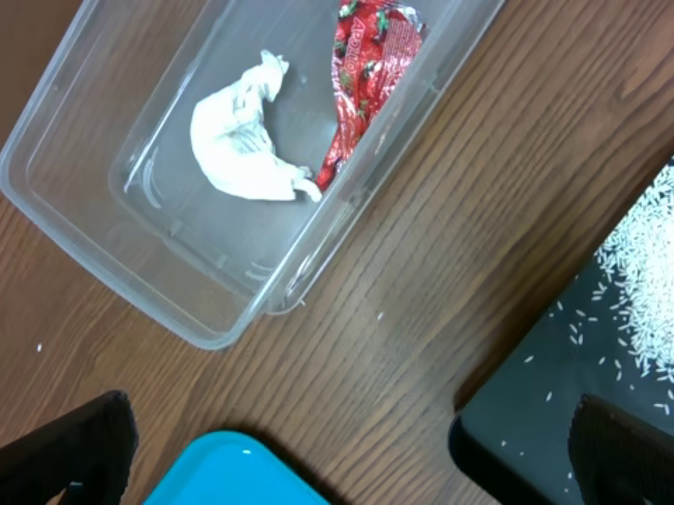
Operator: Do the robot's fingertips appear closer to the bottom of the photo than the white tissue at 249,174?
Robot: Yes.
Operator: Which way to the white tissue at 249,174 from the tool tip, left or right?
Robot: Easy: left.
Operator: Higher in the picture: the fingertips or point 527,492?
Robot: In the picture, the fingertips appear higher than point 527,492.
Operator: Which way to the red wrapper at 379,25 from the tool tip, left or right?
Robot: Easy: right.
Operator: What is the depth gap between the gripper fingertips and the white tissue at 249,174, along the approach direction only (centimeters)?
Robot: Approximately 23.1 cm.
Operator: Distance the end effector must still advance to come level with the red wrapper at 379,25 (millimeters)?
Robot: 250 mm or so.
